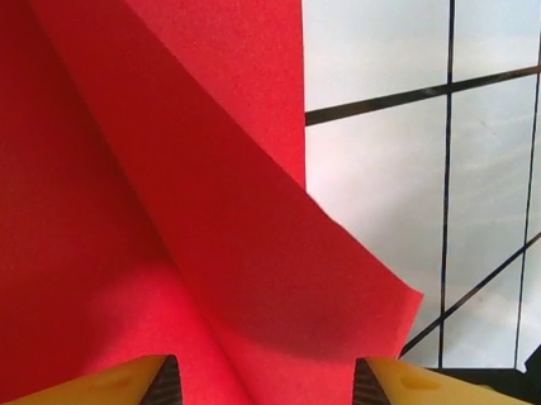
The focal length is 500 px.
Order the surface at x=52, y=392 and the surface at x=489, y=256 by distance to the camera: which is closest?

The surface at x=52, y=392 is the nearer one.

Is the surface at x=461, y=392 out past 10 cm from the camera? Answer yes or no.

no

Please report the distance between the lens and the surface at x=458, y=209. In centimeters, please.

Maybe 21.8 cm.

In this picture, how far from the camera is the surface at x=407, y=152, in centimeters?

Roughly 18.0 cm from the viewpoint.

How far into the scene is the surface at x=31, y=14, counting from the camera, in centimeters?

Maybe 8.4 cm.

